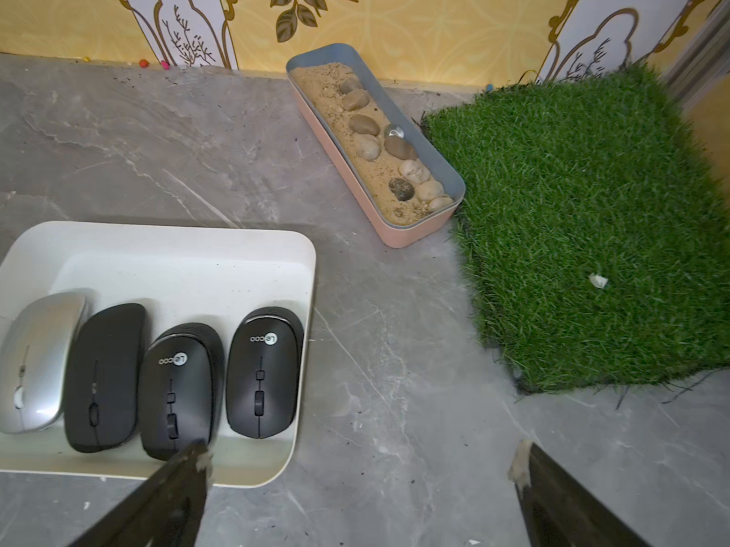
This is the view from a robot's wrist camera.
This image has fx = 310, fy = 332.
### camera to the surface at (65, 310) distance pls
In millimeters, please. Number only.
270

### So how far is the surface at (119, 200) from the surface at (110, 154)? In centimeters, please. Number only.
7.4

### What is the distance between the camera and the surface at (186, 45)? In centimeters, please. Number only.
44.9

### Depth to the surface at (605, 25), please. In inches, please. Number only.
16.4

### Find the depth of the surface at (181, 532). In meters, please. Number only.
0.081

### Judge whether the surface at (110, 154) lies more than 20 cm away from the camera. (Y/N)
Y

